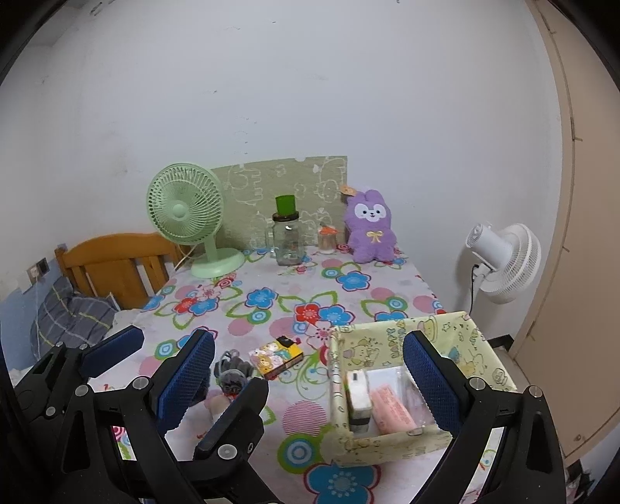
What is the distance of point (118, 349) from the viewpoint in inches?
4.49

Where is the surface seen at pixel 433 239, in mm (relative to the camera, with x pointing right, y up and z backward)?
(449, 95, -768)

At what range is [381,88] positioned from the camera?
55.0cm

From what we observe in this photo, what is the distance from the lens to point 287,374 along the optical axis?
0.34m

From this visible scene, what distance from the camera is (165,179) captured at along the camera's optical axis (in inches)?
18.42

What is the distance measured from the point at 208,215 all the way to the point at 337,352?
0.45 metres

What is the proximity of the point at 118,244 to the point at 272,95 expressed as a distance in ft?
2.65

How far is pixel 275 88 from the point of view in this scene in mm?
560

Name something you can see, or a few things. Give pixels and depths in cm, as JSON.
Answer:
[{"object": "yellow-green cartoon-print fabric bin", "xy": [422, 445], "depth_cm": 15.8}]

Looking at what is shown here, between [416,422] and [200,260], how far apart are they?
2.273ft

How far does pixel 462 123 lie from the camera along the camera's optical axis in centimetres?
57.3

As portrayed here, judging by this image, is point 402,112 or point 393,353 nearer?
point 393,353

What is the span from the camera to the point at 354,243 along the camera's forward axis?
647 millimetres

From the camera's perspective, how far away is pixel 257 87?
0.56m

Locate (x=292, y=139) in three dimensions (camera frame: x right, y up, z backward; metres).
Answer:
(-0.047, 0.374, -0.639)

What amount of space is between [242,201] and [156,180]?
30.2 centimetres

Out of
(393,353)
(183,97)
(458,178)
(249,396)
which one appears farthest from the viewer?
(458,178)

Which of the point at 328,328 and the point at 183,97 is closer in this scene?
the point at 328,328
